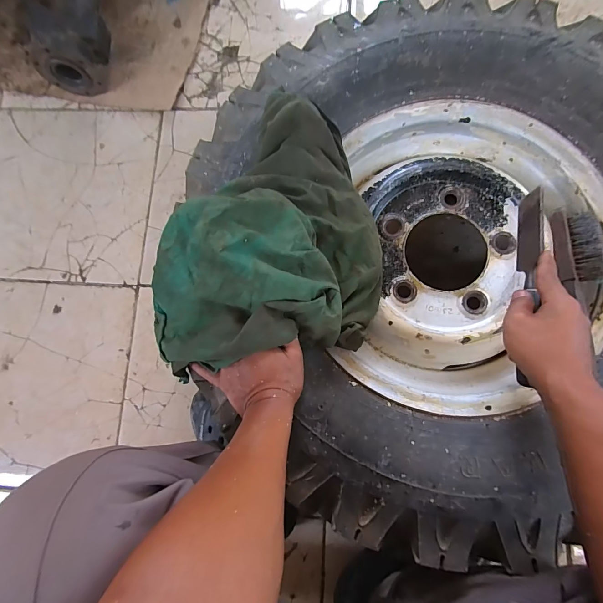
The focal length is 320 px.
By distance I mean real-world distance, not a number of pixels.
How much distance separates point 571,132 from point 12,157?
1088 mm

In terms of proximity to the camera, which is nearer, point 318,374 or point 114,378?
point 318,374

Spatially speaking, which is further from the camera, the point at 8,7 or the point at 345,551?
the point at 8,7

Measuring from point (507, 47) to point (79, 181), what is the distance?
81.1 cm

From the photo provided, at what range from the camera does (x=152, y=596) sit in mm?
151

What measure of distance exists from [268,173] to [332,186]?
0.292ft

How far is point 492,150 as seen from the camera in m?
0.49

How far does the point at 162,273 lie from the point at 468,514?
444 mm

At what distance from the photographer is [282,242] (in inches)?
14.55

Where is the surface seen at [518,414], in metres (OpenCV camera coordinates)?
(0.267, 0.138, 0.391)

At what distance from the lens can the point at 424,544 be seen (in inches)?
14.51

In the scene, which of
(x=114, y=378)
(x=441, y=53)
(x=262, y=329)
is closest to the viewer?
(x=262, y=329)

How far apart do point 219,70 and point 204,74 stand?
3.7 cm

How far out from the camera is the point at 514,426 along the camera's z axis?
1.268ft

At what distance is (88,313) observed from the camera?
64.7cm

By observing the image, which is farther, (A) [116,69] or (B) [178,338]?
(A) [116,69]

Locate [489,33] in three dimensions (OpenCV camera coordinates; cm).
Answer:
(26.0, -37.1, 44.0)

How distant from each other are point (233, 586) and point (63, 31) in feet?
3.14

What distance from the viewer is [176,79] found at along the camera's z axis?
2.349 ft

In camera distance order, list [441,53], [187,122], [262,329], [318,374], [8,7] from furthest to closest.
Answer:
[8,7] → [187,122] → [441,53] → [318,374] → [262,329]

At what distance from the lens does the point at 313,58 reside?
0.47m

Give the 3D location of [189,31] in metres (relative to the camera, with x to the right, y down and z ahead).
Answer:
(-0.261, -0.626, 0.739)

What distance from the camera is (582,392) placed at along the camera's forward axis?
27.1 cm
